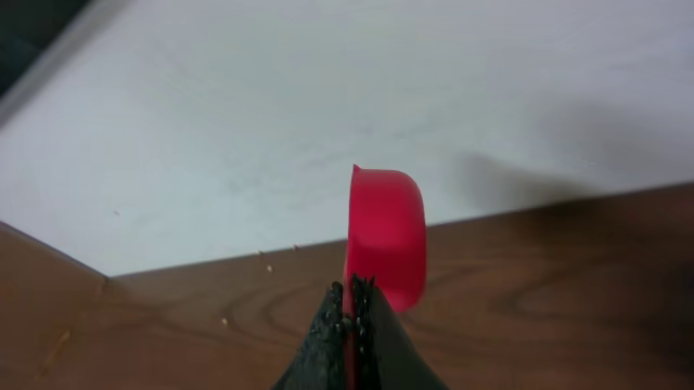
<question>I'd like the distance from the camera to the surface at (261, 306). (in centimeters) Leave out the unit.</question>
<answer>49.8</answer>
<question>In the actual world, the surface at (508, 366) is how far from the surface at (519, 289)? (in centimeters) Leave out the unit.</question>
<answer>7.0</answer>
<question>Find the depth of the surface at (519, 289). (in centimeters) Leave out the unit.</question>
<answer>32.6</answer>
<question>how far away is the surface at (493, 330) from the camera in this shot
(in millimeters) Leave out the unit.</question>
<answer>315</answer>
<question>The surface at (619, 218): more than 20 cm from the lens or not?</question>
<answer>Yes</answer>
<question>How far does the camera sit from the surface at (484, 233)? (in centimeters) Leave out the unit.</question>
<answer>38.3</answer>
